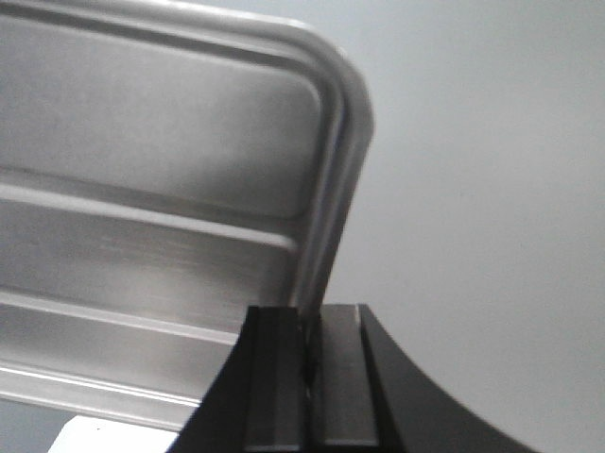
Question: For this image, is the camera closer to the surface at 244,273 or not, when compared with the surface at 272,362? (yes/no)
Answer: no

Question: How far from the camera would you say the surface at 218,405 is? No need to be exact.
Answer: about 79 millimetres

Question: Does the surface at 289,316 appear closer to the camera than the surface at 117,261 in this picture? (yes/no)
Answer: yes

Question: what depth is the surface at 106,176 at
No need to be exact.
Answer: about 118 millimetres

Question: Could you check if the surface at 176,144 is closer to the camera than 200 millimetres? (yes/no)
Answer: yes

